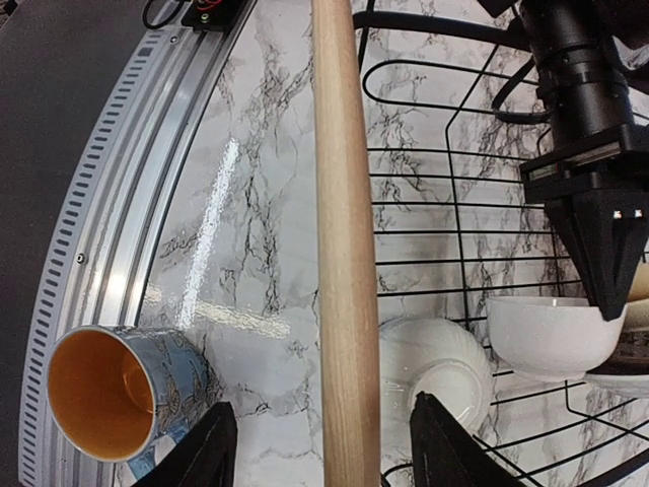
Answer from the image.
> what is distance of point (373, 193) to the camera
approximately 32.3 centimetres
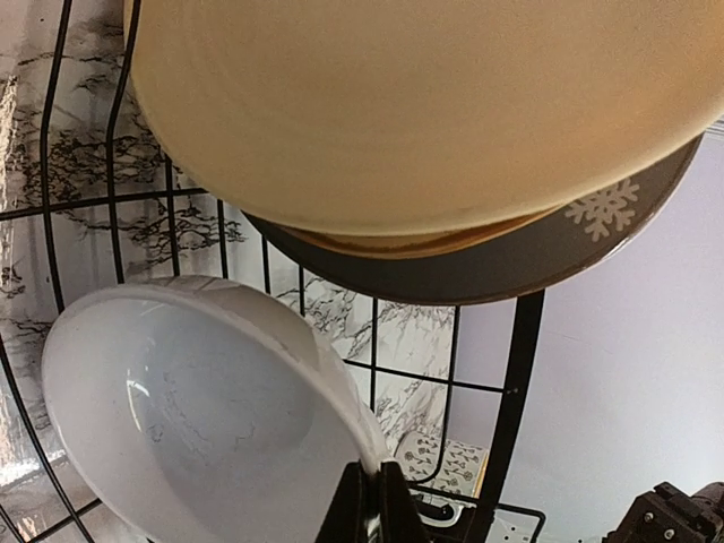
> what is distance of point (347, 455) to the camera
approximately 11.4 centimetres
